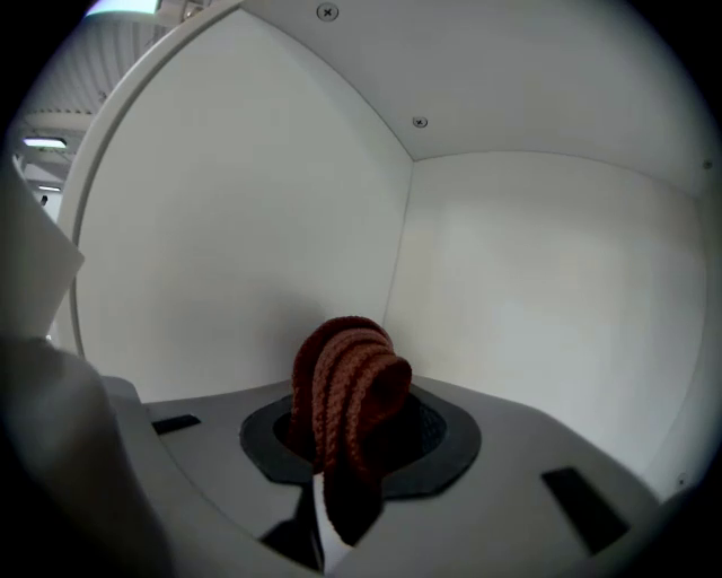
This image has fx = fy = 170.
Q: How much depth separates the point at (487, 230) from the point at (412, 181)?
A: Estimated 55mm.
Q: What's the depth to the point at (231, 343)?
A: The camera is 86mm from the point at (231, 343).
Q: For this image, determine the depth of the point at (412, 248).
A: 189mm from the camera.
